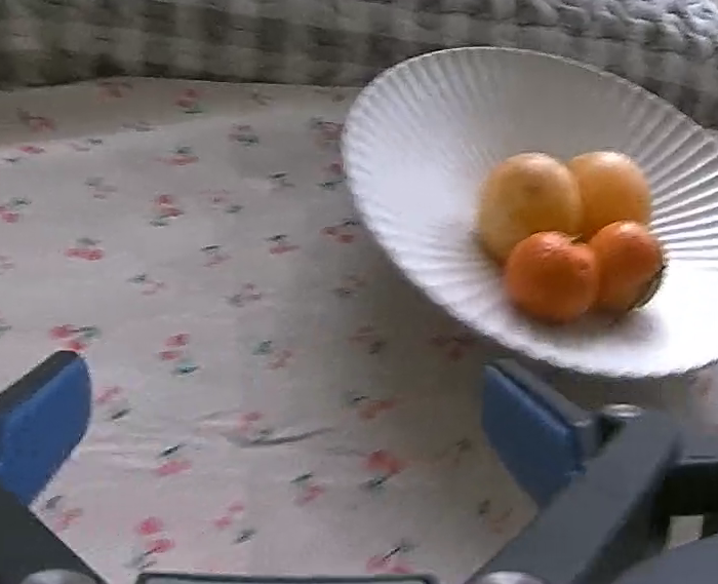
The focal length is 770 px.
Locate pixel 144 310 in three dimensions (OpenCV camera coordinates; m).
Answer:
(-0.087, 0.008, 0.302)

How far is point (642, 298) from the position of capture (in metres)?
0.307

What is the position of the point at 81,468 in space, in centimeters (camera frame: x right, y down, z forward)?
(-9.6, 6.4, 25.3)

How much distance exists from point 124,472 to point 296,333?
91 millimetres

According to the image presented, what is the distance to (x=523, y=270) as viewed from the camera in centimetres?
29.2

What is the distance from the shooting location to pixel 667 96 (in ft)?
1.494

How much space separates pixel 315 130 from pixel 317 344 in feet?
0.421

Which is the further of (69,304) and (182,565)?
(69,304)

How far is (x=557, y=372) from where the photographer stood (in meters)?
0.319

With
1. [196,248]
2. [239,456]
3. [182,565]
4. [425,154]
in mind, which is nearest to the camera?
[182,565]

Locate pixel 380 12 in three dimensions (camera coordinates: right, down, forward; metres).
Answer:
(0.013, -0.153, 0.403)

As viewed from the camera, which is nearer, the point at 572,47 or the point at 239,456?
the point at 239,456

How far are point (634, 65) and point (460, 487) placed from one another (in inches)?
11.82

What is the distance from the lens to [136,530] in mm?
243

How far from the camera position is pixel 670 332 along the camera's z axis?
304mm

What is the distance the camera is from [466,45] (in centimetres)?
42.0

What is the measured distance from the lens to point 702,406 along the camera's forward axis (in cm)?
31.8

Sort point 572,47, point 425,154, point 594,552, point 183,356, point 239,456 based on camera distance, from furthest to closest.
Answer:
point 572,47 → point 425,154 → point 183,356 → point 239,456 → point 594,552

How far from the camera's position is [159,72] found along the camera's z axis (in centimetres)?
39.3

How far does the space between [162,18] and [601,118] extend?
24.4cm

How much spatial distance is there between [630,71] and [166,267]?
1.012ft

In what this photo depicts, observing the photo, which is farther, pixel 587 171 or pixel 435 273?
pixel 587 171

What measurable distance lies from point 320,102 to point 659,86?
223 mm
